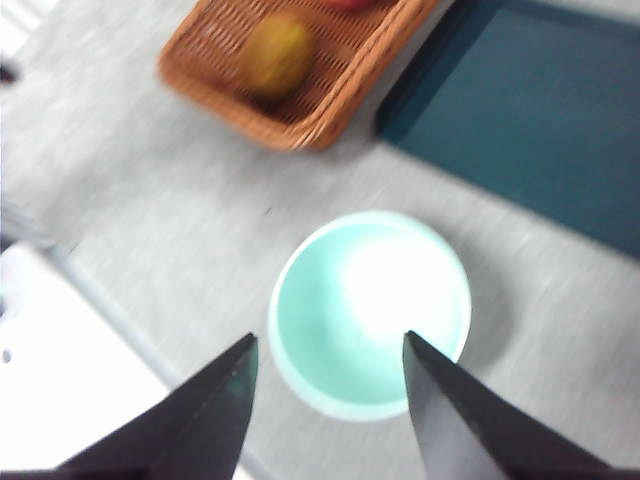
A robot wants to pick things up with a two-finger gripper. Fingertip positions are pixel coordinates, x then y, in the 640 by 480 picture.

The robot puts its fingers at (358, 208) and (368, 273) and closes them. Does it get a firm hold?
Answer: Yes

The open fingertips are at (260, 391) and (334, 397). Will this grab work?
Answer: No

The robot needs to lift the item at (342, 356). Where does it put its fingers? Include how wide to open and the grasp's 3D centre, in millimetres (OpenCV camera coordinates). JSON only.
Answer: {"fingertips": [[257, 321], [339, 319]], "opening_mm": 61, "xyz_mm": [-21, 56, 305]}

